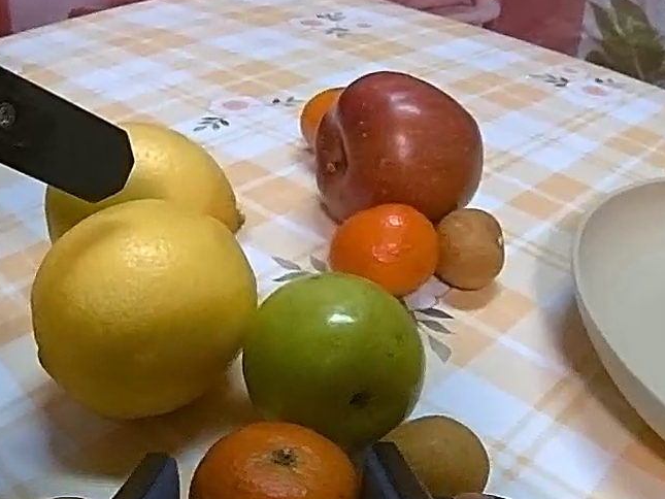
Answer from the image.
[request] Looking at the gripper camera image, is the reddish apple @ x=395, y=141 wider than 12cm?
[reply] Nope
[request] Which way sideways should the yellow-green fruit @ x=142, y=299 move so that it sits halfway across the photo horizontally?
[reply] Right
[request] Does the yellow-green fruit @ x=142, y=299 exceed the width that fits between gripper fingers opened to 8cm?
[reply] Nope
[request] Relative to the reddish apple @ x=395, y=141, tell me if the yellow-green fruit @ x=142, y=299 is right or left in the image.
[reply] Left
